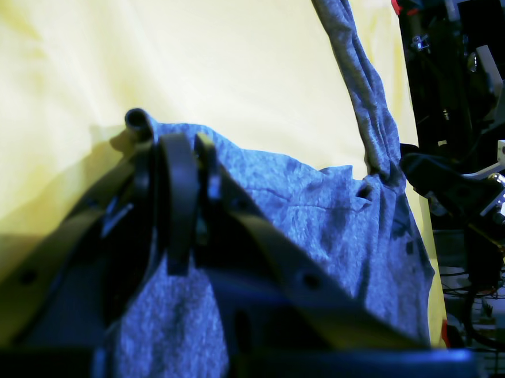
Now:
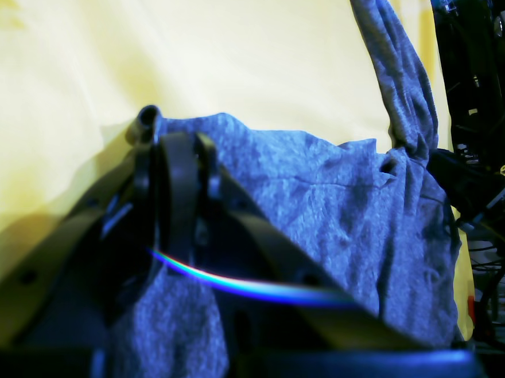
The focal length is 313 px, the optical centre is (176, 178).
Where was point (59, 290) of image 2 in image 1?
on the gripper
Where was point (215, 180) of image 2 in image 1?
on the gripper
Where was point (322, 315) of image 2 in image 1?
on the gripper
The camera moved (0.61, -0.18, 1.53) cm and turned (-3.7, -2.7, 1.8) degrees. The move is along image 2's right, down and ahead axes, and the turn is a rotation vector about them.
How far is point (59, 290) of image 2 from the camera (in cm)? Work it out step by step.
Match in image 1: it moves with the camera, so can't triangulate
Estimated depth ≈ 6.3 cm
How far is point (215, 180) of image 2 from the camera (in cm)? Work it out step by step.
Match in image 1: it moves with the camera, so can't triangulate
Estimated depth ≈ 9.5 cm
